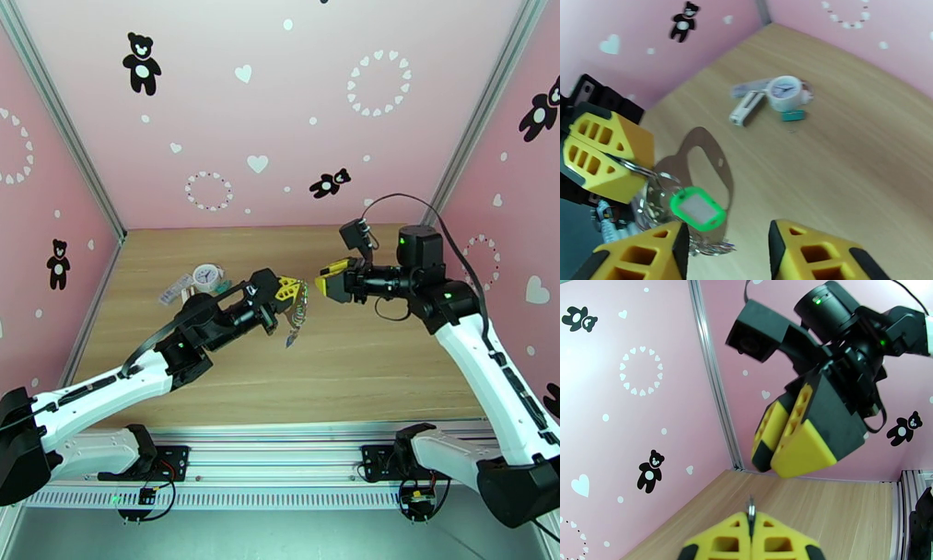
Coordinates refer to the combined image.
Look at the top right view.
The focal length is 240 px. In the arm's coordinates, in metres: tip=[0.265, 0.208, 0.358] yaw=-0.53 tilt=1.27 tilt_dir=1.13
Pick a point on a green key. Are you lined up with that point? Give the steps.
Green key: pixel (698, 210)
Going straight down, the gripper lands at: (790, 277)
Offset right in the picture ≈ -0.027 m
Offset up in the picture ≈ 0.022 m
Picture right, in the arm's axes = (cos(yaw), sin(yaw)) = (cos(-0.53), sin(-0.53)) = (0.863, -0.506)
Picture up, in the arm's axes = (-sin(yaw), cos(yaw)) = (0.506, 0.863)
Move = offset right × picture right + offset up × picture up = -0.027 × (0.863, -0.506) + 0.022 × (0.506, 0.863) = (-0.012, 0.033) m
Goal = tip + move = (0.265, 0.208) + (-0.012, 0.033) = (0.253, 0.241) m
Distance to move = √((-0.012)² + 0.033²) = 0.035 m
Lined up (within 0.02 m)? 0.035 ≥ 0.02, so no
